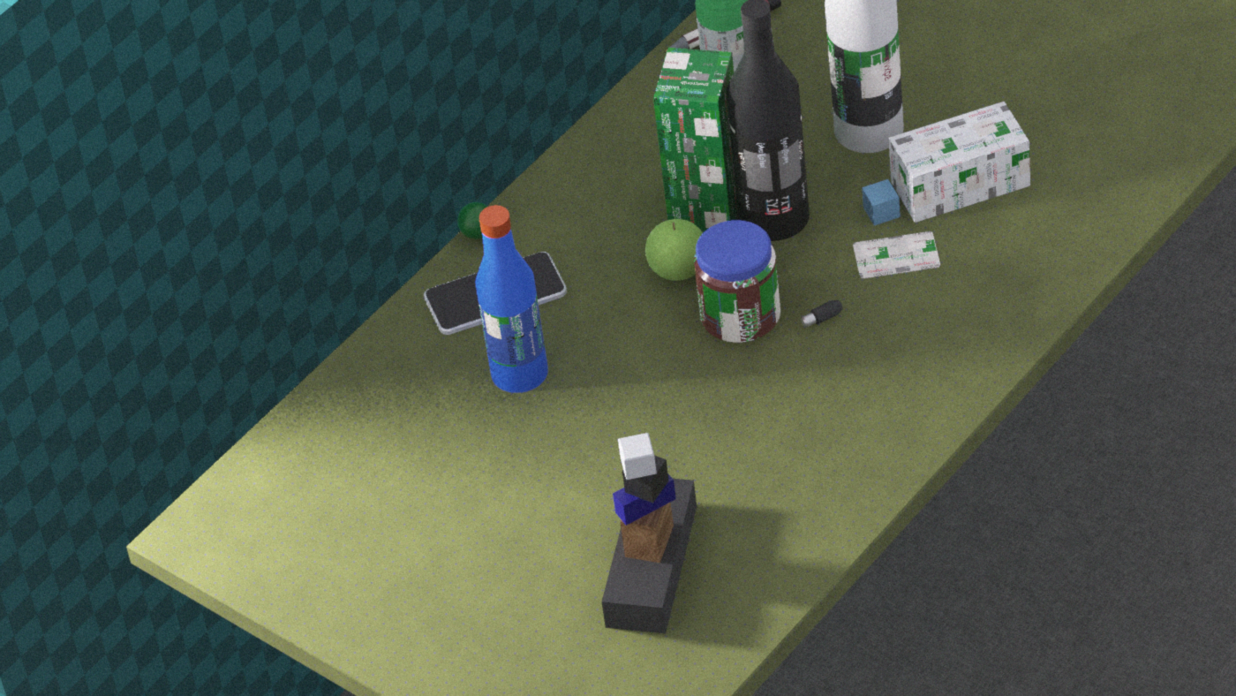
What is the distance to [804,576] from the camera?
3995 mm

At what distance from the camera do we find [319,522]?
13.459ft

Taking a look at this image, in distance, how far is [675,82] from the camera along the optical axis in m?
4.211

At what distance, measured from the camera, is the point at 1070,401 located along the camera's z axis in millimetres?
5382

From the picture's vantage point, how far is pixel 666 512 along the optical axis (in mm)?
3965

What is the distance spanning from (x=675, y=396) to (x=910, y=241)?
323mm

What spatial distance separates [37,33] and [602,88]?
1.103 metres

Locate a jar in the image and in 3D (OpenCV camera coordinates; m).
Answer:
(736,281), at (0.122, -0.069, 4.149)

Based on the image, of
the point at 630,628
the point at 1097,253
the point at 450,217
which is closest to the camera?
the point at 630,628

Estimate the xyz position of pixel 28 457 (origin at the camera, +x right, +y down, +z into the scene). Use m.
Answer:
(-0.644, 0.119, 4.406)

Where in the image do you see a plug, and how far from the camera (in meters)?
(822, 313), 4.216 meters

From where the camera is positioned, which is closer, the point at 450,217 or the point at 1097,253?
the point at 1097,253

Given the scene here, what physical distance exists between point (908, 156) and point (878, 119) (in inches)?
3.49

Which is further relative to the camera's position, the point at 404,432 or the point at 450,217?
the point at 450,217

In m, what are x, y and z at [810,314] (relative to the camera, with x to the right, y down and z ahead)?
(0.202, -0.035, 4.217)

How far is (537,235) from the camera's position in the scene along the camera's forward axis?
14.286 ft

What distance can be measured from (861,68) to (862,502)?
517 millimetres

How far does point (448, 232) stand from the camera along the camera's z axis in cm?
490.9

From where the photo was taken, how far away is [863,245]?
4.297 metres
